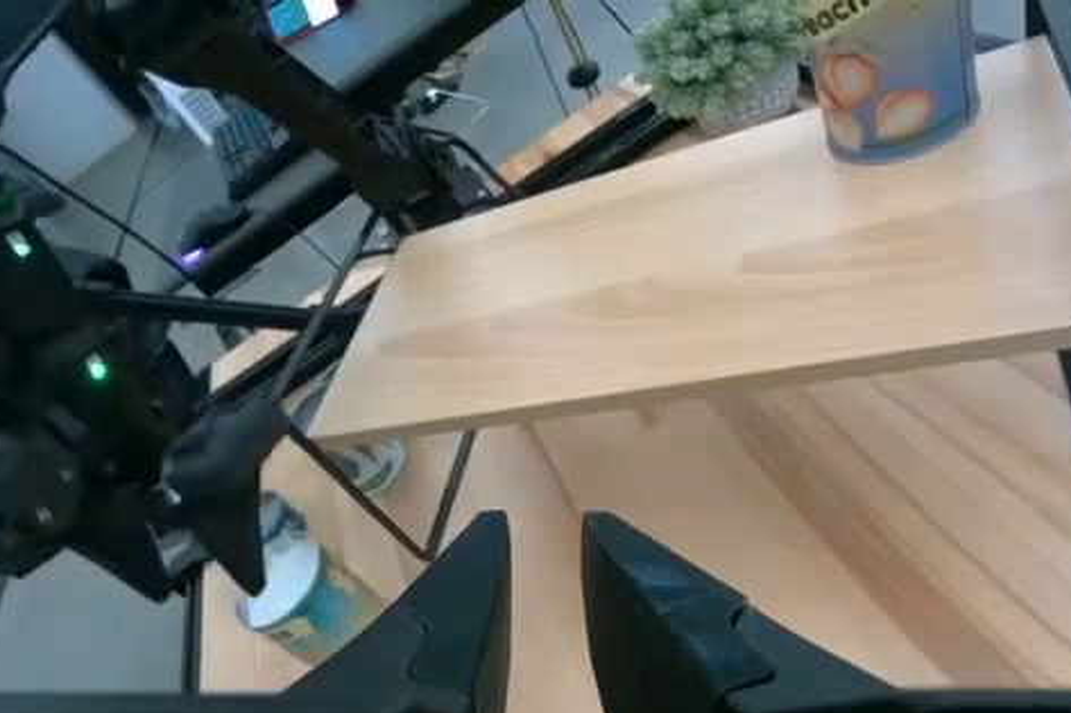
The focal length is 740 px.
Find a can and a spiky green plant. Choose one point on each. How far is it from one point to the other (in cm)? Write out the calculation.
Can: at (893, 48), depth ≈ 31.7 cm
Spiky green plant: at (718, 44), depth ≈ 60.7 cm
Offset across the image ≈ 14.9 cm
Depth offset = 60.7 − 31.7 = 29.0 cm
Total distance = √(offset across the image² + depth offset²) = √(14.9² + 29.0²) = 32.6 cm
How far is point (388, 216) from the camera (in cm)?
69.0
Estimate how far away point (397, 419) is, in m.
0.419
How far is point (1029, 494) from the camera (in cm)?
36.3
